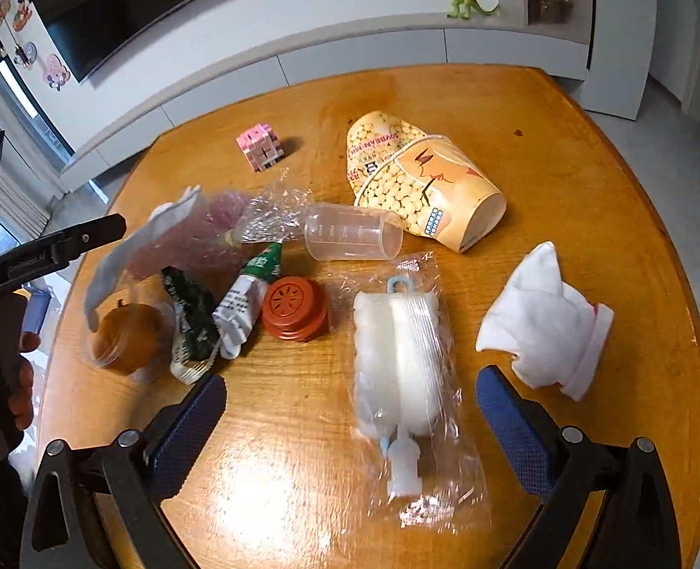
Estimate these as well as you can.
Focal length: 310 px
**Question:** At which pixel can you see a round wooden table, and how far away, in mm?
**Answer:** (573, 159), 221 mm

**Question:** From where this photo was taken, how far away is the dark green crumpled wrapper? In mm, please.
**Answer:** The distance from the camera to the dark green crumpled wrapper is 187 mm.

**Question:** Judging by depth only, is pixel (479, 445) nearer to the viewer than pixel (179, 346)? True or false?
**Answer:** true

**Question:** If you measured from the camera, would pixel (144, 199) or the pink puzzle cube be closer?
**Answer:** Between the pink puzzle cube and pixel (144, 199), the nearer to the camera turns out to be the pink puzzle cube.

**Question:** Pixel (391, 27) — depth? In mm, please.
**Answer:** Pixel (391, 27) is at a depth of 795 mm.

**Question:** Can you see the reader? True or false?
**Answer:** false

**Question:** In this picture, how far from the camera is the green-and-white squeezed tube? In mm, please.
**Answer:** The estimated depth of the green-and-white squeezed tube from the camera is 179 mm.

